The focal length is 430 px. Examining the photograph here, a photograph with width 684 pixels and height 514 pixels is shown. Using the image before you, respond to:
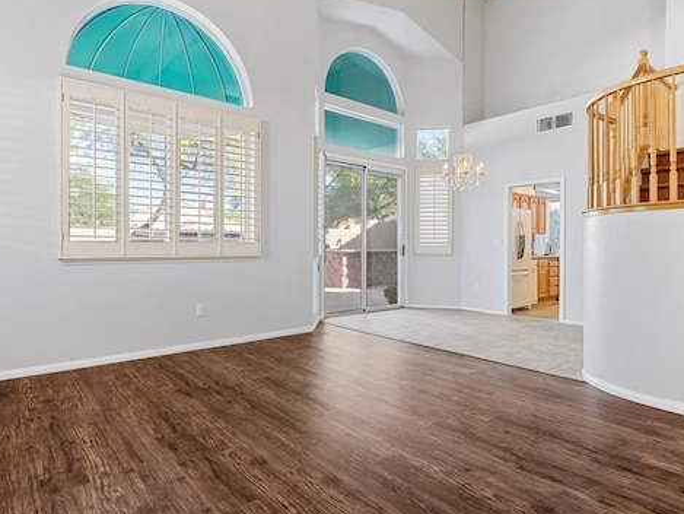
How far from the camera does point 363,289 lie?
23.0 feet

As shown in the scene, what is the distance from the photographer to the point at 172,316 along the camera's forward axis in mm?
4190

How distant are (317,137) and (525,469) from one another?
4611mm

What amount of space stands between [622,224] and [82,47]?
460 cm

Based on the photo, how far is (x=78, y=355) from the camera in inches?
144

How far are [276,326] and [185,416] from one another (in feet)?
7.63

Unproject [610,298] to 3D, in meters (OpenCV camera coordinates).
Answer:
(1.96, 0.30, 3.25)

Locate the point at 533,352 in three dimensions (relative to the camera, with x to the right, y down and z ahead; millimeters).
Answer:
(1929, 964, 4464)

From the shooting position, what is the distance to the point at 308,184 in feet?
17.1

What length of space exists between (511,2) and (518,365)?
22.0ft

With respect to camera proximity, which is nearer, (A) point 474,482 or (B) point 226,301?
(A) point 474,482

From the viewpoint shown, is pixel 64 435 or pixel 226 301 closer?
pixel 64 435

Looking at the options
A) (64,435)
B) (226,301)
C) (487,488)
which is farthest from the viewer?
(226,301)

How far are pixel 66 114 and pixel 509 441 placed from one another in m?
4.02

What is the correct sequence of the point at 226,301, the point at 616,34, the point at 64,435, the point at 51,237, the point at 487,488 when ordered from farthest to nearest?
1. the point at 616,34
2. the point at 226,301
3. the point at 51,237
4. the point at 64,435
5. the point at 487,488

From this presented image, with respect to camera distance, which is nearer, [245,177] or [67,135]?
[67,135]

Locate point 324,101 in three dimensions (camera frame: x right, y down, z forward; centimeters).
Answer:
(-26, -227, 622)

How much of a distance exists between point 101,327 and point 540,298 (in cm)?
803

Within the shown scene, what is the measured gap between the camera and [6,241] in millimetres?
3271

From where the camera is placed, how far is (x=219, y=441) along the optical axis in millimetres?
2330

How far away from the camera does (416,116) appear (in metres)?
7.55

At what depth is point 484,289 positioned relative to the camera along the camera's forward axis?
719cm

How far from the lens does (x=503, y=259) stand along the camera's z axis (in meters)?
6.95
